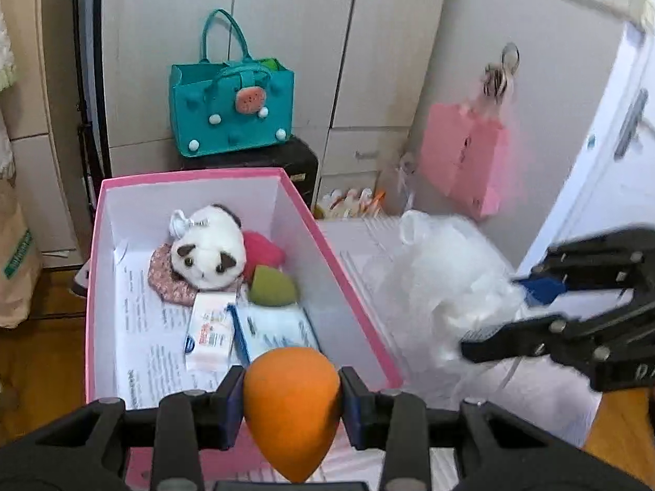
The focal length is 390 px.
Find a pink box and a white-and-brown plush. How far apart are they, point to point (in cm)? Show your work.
Pink box: pixel (135, 208), depth ~ 40.2 cm
White-and-brown plush: pixel (208, 253), depth ~ 36.8 cm
Offset across the image ~ 10.7 cm
Depth offset = 40.2 - 36.8 = 3.4 cm
Distance = sqrt(offset across the image**2 + depth offset**2) = sqrt(10.7**2 + 3.4**2) = 11.2 cm
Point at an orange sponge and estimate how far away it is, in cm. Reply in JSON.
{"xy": [292, 385], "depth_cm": 13.0}
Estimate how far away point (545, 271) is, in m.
0.190
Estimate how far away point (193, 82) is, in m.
0.761
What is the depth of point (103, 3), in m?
0.670
